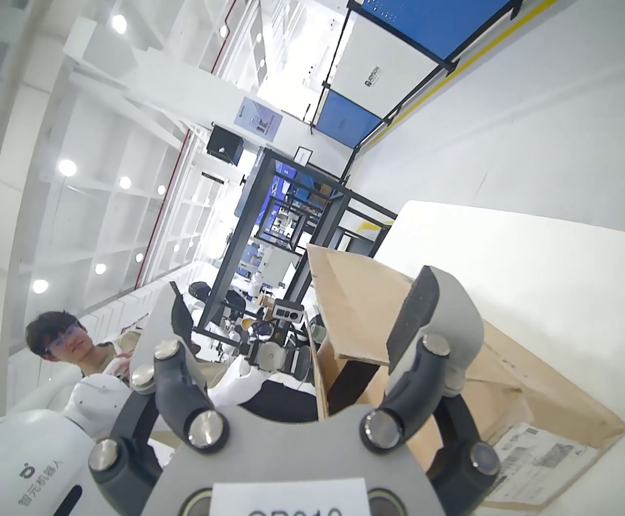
Operator: The spot at column 77, row 449 vs the spot at column 448, row 414: is the first one nearer the camera?
Robot: Nope.
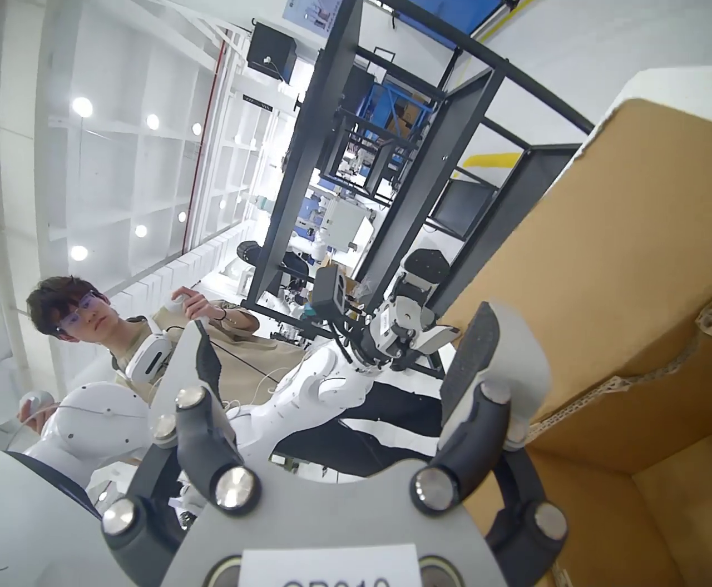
Operator: The spot at column 438, row 152 vs the spot at column 397, row 363: is the first one nearer the camera?
Robot: Nope.
